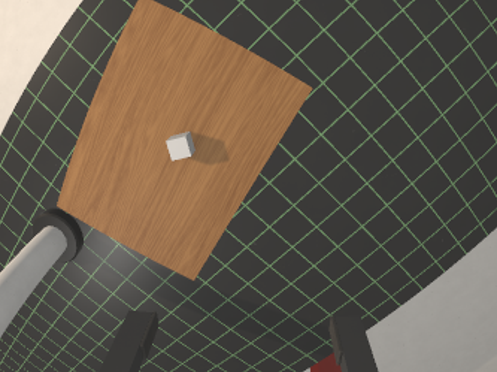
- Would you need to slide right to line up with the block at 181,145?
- Nope.
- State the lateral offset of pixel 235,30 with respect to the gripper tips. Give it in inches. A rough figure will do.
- 1 inch left, more or less.
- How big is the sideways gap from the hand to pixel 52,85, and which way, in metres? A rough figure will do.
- 0.29 metres left, more or less.
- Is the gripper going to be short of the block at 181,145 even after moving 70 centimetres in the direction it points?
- Nope.
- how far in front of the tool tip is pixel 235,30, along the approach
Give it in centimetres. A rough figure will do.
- 32 centimetres ahead.
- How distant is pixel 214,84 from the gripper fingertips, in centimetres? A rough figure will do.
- Approximately 34 centimetres.
